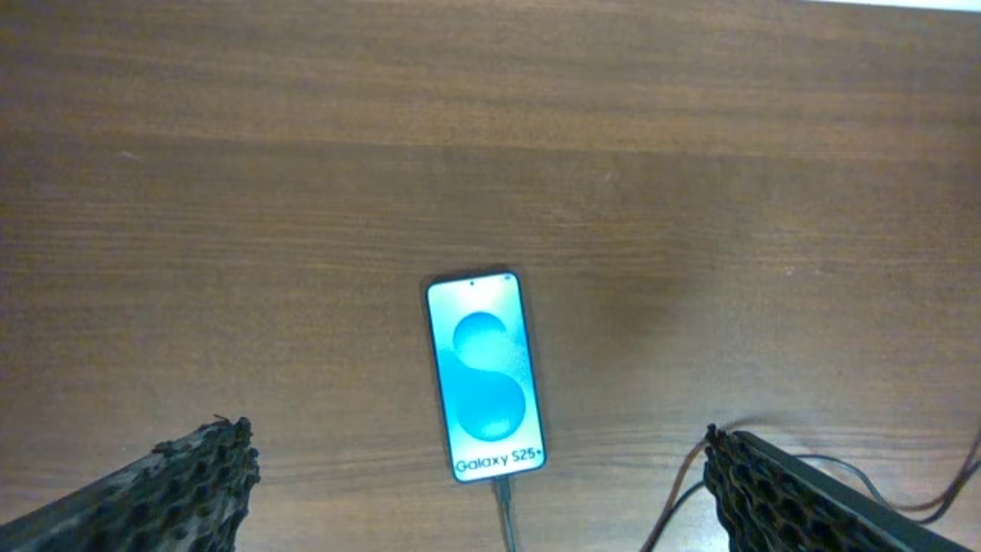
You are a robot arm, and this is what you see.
- 360 millimeters forward along the gripper axis — would that still leave it short of the phone?
- No
